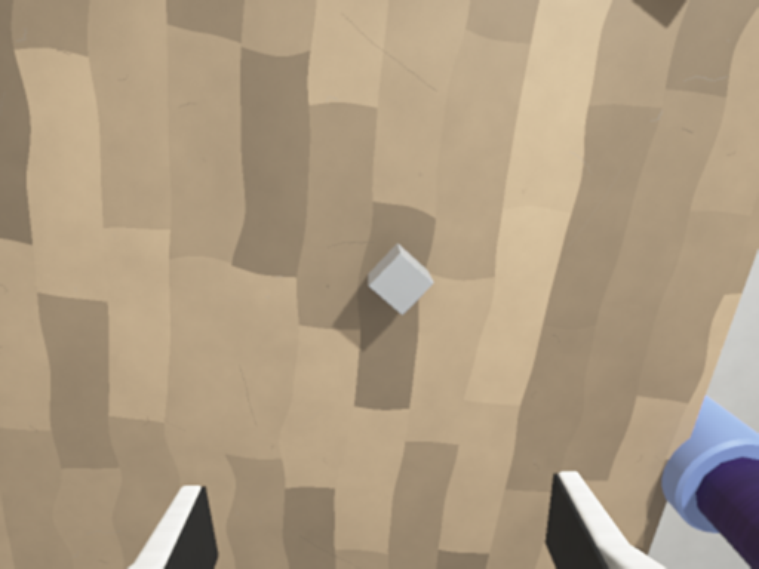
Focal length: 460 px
1. Does the block lie left or right of the jaws?
right
2. Which way should I jog the tool to line it up with pixel 57,233, left or right?
left
3. Check: pixel 403,460 lies to the left of the end effector? Yes or no?
no
4. Is pixel 645,414 less than 80 centimetres away from the gripper tips or not? Yes or no?
yes
